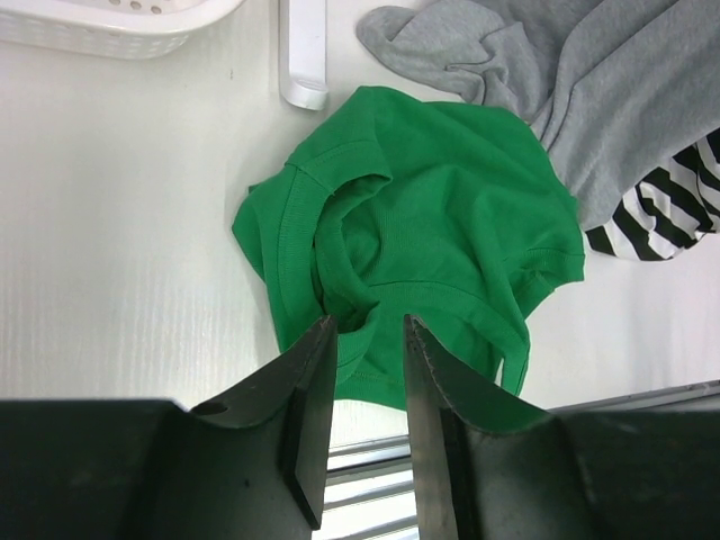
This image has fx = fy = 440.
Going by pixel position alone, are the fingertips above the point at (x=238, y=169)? no
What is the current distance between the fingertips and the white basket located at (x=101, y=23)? 18.6 centimeters
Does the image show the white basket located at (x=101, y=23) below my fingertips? no
